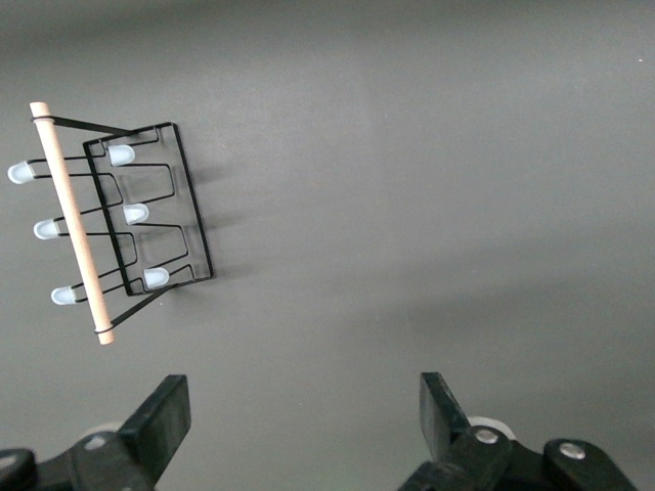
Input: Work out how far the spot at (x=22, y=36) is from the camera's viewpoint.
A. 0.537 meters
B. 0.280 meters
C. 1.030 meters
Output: A.
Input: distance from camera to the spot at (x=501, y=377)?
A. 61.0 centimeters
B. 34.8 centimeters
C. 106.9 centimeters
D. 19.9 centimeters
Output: A.
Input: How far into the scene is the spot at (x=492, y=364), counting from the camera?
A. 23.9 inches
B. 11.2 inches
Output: A.
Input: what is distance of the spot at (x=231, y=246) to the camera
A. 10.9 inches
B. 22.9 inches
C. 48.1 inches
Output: B.
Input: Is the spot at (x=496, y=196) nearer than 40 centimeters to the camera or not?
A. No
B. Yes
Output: A.
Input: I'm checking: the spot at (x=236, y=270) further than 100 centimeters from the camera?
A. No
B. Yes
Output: A.
